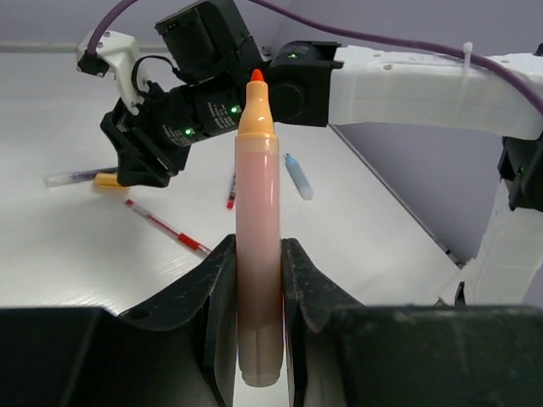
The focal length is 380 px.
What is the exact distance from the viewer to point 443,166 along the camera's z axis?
0.793 m

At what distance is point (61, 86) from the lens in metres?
0.580

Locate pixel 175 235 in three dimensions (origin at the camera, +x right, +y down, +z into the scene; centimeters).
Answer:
(-12.9, 4.4, 51.1)

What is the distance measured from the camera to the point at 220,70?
34.6cm

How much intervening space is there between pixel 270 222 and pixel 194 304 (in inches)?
1.82

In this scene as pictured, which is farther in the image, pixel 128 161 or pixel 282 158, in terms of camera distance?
pixel 282 158

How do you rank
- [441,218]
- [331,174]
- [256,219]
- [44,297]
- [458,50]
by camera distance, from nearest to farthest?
[256,219], [458,50], [44,297], [331,174], [441,218]

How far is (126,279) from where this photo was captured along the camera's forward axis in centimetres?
44.5

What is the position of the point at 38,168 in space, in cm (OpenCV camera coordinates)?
(-29.4, -4.5, 47.9)

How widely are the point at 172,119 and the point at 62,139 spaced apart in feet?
0.760

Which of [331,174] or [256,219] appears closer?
[256,219]

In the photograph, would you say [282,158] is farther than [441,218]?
No

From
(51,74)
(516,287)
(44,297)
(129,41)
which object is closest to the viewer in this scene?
(129,41)

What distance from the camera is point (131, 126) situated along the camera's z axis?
1.234ft

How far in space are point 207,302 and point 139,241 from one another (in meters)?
0.427

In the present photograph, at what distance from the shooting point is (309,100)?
1.098ft

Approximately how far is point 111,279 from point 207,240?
139 mm

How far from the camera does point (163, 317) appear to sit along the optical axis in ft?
0.240

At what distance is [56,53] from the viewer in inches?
24.37

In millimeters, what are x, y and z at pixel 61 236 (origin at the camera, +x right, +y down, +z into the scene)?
(-243, 39, 439)

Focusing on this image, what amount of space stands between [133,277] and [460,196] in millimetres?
661

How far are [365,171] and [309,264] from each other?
2.473ft

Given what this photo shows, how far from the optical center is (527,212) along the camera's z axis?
35.7 cm
